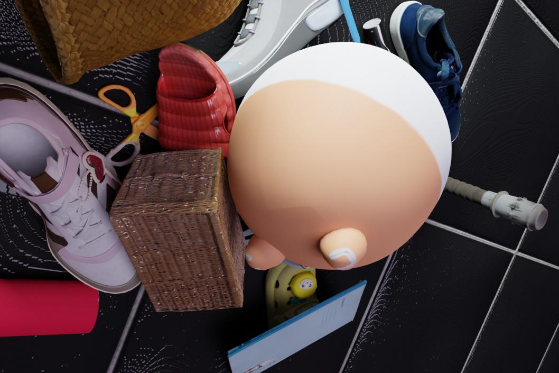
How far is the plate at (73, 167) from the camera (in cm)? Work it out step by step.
Edges: (27, 197), (120, 183)
True size: about 11.5 cm
Size in the image = sqrt((120 - 27)^2 + (197 - 183)^2) = 94 px
Focal length: about 480 px
Distance from the camera = focal length * true size / size in the image = 480 * 11.5 / 94 = 58.7 cm
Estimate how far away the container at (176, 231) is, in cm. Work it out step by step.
Edges: (176, 151), (176, 311)
True size: about 19.7 cm
Size in the image = 311 - 151 = 160 px
Distance from the camera = focal length * true size / size in the image = 480 * 19.7 / 160 = 59.1 cm
